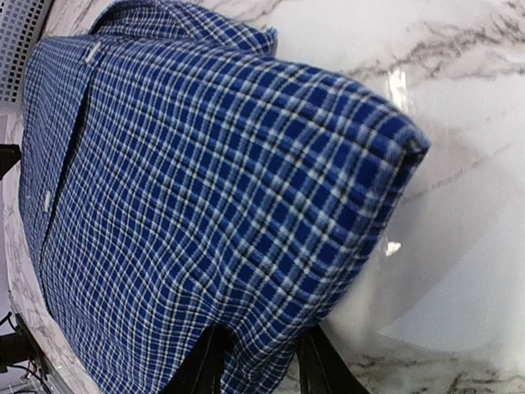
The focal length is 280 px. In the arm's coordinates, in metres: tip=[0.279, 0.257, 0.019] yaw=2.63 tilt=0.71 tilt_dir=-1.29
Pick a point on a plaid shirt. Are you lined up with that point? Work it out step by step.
Plaid shirt: at (210, 180)
Where the gripper would land if it went straight down: (258, 338)
Gap right in the image ≈ -0.013 m
Gap up in the image ≈ 0.057 m
Image right, in the arm's axes = (cos(yaw), sin(yaw)) = (cos(2.63), sin(2.63)) = (-0.872, 0.490)
Image up, in the arm's axes = (-sin(yaw), cos(yaw)) = (-0.490, -0.872)
Move = gap right · image right + gap up · image up = -0.013 · (-0.872, 0.490) + 0.057 · (-0.490, -0.872) = (-0.017, -0.056) m
Goal = tip + move = (0.279, 0.257) + (-0.017, -0.056) = (0.262, 0.201) m
Length of the move = √((-0.017)² + (-0.056)²) = 0.059 m
Lined up (within 0.02 m)? 0.059 ≥ 0.02, so no
